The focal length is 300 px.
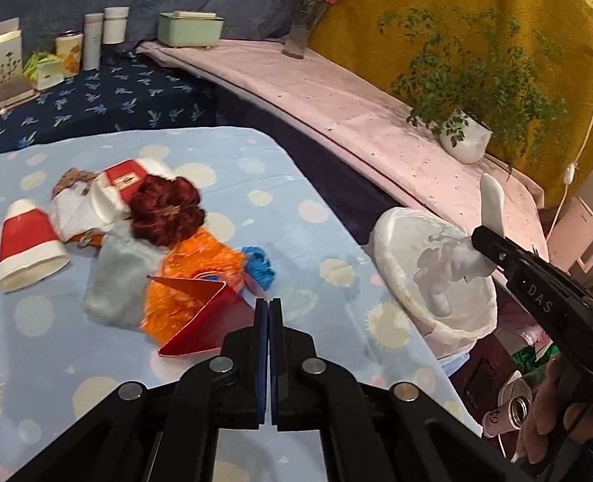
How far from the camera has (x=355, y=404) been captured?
6.4 cm

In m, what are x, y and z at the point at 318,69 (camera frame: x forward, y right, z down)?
(0.990, 0.098, -0.651)

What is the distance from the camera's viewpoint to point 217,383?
0.071m

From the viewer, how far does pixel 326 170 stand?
2.528ft

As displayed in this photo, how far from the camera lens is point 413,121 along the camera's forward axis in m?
0.752

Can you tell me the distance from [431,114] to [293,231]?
0.621m

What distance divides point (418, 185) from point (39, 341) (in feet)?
2.044

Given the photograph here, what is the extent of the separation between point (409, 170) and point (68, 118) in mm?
737

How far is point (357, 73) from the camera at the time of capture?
1123 mm

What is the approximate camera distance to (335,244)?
0.401 metres

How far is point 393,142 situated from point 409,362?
527 mm

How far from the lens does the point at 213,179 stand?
41.2cm

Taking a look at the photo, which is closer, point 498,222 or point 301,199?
point 498,222

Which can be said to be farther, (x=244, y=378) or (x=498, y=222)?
(x=498, y=222)

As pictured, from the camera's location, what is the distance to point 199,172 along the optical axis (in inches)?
16.24

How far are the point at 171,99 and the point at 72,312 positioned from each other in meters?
0.647

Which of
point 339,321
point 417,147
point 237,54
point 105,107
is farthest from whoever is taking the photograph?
point 237,54

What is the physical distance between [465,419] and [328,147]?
0.529 m

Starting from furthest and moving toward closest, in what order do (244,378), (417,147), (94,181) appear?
1. (417,147)
2. (94,181)
3. (244,378)

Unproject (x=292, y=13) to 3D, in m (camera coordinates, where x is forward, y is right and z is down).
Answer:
(0.946, 0.009, -0.928)

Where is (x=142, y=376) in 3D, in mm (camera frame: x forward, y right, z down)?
(211, -130, 120)

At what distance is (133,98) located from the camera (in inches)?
22.67

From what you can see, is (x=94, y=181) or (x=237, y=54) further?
(x=237, y=54)
